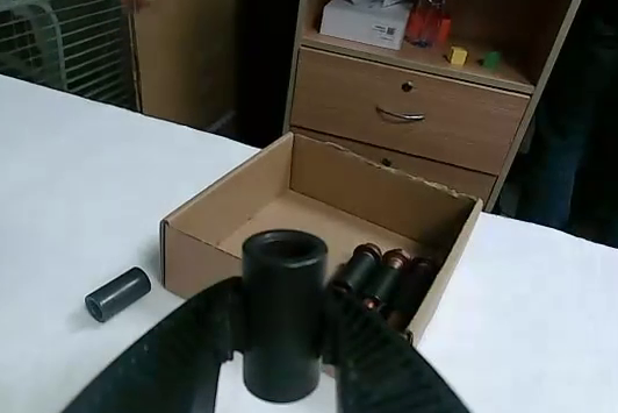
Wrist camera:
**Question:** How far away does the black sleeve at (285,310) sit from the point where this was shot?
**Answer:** About 12 centimeters.

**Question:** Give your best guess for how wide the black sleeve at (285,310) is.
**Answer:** Probably around 2 centimeters.

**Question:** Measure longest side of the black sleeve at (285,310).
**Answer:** I make the black sleeve at (285,310) about 4 centimeters.

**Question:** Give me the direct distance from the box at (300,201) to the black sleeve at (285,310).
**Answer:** Straight line: 30 centimeters.

